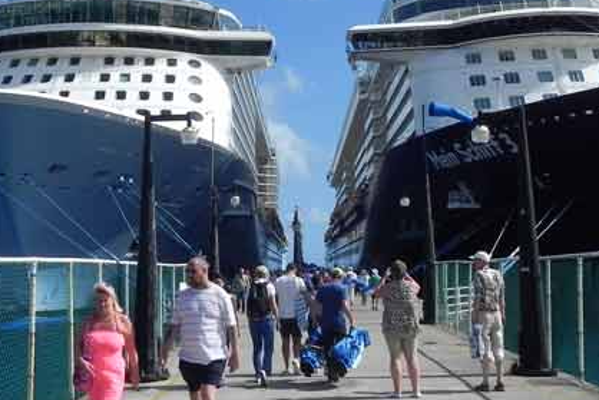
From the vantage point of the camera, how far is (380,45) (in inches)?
1312

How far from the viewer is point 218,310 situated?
20.5ft

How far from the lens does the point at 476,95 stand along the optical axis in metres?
31.4

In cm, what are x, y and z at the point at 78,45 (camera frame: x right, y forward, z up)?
(-857, 3204, 598)

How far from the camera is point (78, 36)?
105ft

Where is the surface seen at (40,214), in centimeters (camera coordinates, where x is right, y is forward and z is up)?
(-803, 2557, -45)

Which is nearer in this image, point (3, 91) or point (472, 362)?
point (472, 362)

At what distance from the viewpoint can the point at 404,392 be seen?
377 inches

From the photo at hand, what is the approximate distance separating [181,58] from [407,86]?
32.2ft

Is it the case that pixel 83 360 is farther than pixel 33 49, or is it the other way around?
pixel 33 49

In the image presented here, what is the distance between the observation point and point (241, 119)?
151ft

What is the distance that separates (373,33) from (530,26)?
6230 millimetres

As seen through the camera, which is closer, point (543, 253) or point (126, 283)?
point (126, 283)

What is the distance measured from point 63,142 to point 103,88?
6.48 meters

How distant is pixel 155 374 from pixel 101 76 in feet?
74.3

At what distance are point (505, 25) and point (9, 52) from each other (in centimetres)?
1927

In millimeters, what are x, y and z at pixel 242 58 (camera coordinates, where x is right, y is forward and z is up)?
(-2399, 35001, 6010)

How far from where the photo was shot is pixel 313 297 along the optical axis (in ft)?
42.1

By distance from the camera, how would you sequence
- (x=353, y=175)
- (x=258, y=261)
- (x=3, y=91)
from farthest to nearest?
(x=353, y=175) > (x=258, y=261) > (x=3, y=91)

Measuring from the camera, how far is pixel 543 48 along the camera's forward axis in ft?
103

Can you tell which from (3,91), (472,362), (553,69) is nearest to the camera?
(472,362)

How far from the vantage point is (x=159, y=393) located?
32.4 ft

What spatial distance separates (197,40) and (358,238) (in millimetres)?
19414
